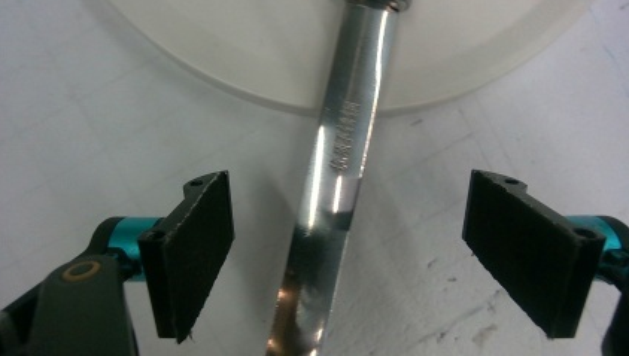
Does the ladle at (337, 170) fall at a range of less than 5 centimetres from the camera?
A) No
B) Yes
A
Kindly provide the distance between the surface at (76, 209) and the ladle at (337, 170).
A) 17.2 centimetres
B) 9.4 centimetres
B
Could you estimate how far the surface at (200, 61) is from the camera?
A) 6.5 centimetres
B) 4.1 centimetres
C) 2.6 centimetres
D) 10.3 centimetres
D
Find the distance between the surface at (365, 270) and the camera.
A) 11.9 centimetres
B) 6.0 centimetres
A
